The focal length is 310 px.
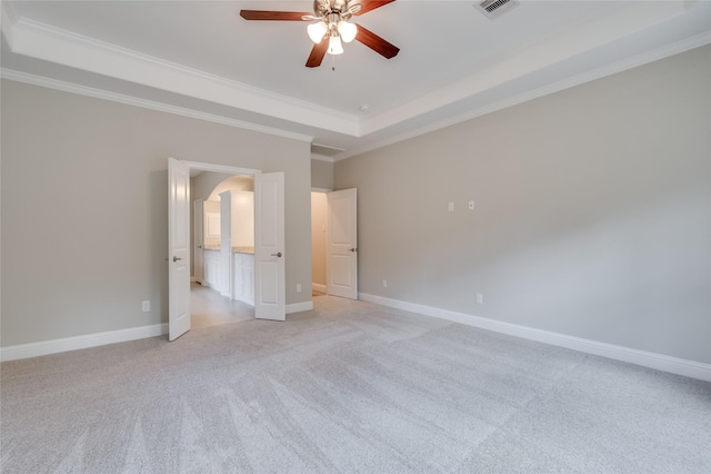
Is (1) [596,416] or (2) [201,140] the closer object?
(1) [596,416]

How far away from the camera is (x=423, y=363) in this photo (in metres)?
3.04

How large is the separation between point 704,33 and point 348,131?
3.95m

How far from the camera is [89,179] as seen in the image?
3531mm

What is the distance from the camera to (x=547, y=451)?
71.8 inches

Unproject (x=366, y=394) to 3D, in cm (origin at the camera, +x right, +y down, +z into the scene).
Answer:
(8, 125, 246)

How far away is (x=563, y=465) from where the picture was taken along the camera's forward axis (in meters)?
1.70

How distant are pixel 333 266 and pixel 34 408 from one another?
15.3ft

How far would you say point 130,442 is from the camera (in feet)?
6.20

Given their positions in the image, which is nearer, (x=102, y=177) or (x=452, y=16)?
(x=452, y=16)

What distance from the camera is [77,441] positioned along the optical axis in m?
1.90

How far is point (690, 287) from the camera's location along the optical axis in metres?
2.74

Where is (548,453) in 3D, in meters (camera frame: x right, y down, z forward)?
(1.13, 1.27, 1.81)

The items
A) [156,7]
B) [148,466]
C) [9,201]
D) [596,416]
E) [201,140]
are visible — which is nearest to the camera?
[148,466]

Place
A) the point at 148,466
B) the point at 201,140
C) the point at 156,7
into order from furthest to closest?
1. the point at 201,140
2. the point at 156,7
3. the point at 148,466

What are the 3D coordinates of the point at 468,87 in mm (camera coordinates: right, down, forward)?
(1371, -1817, 3750)

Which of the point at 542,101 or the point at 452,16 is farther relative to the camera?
the point at 542,101

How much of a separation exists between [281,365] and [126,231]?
8.38 ft

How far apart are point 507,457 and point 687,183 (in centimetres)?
289

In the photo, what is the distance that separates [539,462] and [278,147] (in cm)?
480

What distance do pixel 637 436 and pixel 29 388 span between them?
4.51 meters

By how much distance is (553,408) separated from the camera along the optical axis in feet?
7.43

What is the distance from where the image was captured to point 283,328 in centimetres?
419
